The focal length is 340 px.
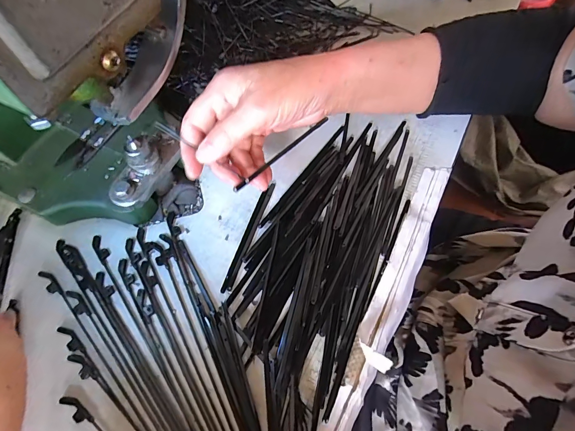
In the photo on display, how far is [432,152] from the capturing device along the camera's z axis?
0.316m

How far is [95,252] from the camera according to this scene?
278 mm

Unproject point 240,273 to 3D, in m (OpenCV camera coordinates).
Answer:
(-0.037, 0.046, 0.268)

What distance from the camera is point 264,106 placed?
23.5 centimetres

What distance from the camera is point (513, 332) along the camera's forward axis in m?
0.214

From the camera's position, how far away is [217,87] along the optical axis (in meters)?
0.242

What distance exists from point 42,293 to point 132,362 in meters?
0.094

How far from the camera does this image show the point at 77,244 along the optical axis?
28.2cm

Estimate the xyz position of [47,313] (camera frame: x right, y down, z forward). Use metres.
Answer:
(-0.182, 0.075, 0.257)

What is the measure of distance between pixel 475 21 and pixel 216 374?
345 mm

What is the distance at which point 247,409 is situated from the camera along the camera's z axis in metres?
0.230

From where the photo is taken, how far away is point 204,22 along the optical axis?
0.319 metres

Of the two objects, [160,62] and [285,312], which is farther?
[285,312]

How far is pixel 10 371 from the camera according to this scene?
18.1cm

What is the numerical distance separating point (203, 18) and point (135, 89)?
139 mm

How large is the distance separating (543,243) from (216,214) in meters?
0.251

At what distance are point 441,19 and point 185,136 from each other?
0.353 meters

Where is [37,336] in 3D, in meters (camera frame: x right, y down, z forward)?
(-0.184, 0.089, 0.250)

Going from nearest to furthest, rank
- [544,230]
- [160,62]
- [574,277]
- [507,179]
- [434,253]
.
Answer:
[574,277] < [160,62] < [544,230] < [434,253] < [507,179]

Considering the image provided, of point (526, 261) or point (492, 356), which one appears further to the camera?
point (526, 261)

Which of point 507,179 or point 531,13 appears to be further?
point 507,179

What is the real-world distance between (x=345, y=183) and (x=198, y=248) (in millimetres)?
136

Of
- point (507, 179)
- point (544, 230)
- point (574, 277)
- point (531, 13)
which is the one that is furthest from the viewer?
point (507, 179)
